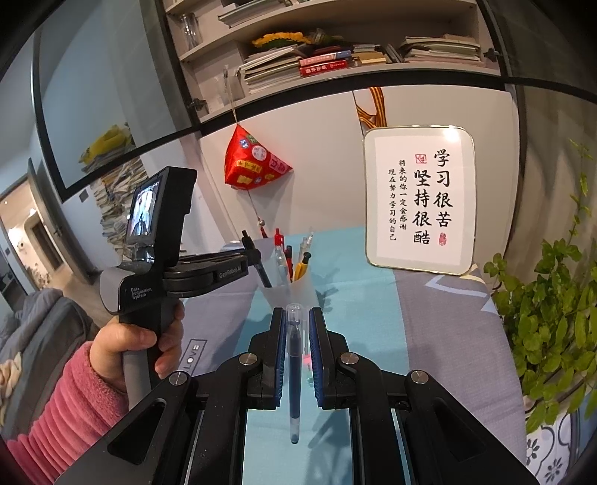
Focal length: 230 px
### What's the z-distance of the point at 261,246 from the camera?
roughly 56.1 cm

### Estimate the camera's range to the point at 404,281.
roughly 34.5 cm

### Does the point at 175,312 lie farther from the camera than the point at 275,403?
yes

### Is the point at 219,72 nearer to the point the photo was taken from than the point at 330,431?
no

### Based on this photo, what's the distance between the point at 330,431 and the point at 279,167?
roughly 63.1 cm

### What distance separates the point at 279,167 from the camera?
roughly 63.3 cm

